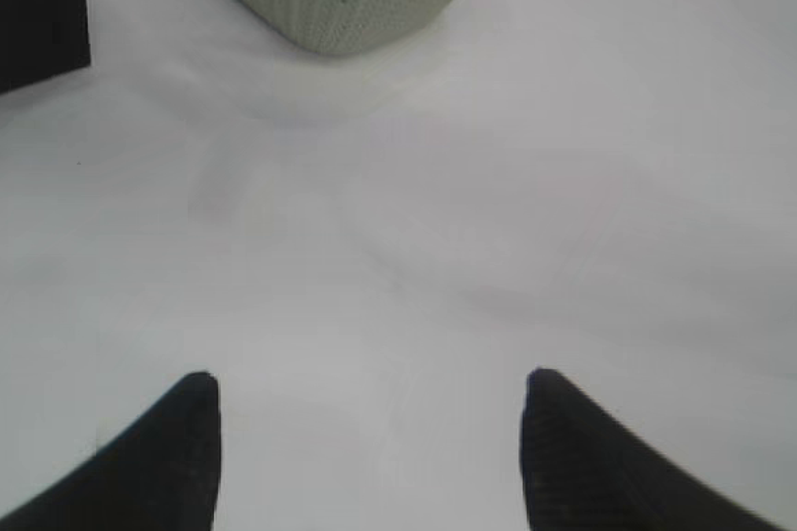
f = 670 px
> Tell me whether the hand should shift up or down, as the wrist camera sees it, to point at the pen holder near (x=2, y=10).
up
> Tell me which way, left or right, the TCP should go for the pen holder near (x=2, y=10).
left
> Is the pen holder near (x=2, y=10) still farther away than 8 cm along the line the tool tip is pointing? (yes/no)
yes
